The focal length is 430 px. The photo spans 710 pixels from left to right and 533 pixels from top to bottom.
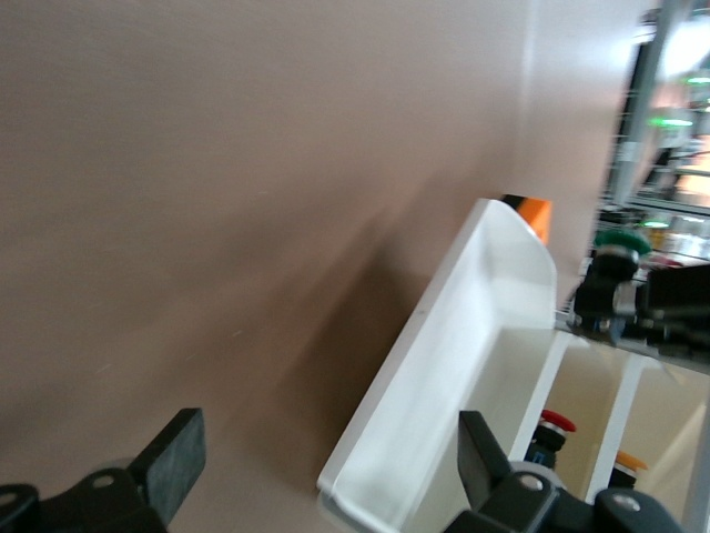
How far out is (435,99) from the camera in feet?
1.335

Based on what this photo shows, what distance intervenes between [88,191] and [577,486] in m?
0.469

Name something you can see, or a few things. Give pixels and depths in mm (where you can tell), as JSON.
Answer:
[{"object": "held button", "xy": [621, 239]}, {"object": "red-capped button", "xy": [555, 422], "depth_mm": 437}]

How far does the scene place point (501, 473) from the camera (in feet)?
0.371

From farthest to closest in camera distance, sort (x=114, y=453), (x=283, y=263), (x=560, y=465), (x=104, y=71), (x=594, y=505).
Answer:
(x=560, y=465), (x=283, y=263), (x=114, y=453), (x=104, y=71), (x=594, y=505)

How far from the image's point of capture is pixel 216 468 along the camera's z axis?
0.308 meters

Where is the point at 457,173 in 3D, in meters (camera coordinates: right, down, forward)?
(0.113, -0.111, 0.490)

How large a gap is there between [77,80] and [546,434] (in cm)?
47.0

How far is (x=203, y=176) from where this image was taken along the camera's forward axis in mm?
235

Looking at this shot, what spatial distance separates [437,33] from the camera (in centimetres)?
37.8

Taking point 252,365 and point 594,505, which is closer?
point 594,505

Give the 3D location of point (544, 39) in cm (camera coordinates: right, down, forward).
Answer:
(25.9, -32.4, 59.5)

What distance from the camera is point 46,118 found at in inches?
6.76

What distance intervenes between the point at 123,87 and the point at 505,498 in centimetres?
21.5

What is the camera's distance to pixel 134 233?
213 mm

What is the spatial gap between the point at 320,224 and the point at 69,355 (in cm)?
18.0

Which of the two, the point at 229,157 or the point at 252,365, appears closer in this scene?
the point at 229,157

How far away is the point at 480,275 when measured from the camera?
0.412 metres
